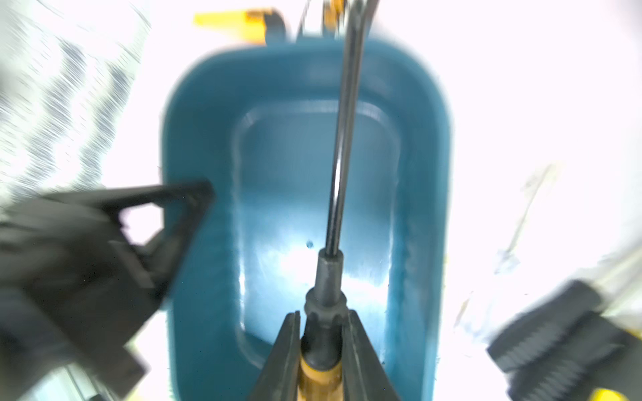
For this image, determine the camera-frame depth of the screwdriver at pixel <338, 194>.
roughly 83 mm
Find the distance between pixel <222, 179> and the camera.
roughly 190 mm
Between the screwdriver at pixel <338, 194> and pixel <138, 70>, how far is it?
roughly 442 mm
